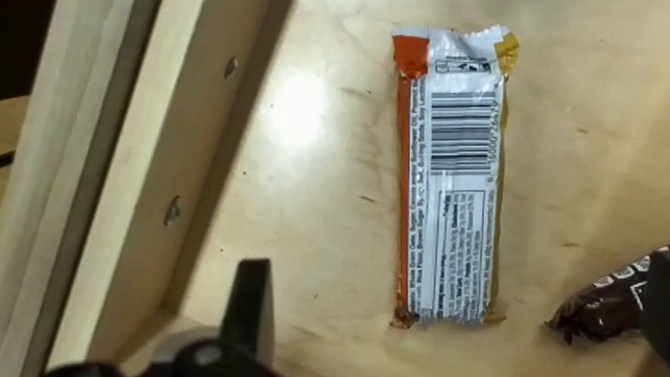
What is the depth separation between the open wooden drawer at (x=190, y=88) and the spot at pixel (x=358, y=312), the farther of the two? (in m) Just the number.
0.091
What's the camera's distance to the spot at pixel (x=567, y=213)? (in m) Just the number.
0.290
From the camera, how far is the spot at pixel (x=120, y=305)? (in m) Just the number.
0.246
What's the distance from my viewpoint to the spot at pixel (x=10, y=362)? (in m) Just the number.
0.213
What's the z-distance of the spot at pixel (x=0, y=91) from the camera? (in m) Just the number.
0.467
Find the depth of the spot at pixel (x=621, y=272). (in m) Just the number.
0.278
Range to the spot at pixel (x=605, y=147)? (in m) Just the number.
0.282
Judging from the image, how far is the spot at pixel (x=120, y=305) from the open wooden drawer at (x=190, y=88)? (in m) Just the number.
0.083
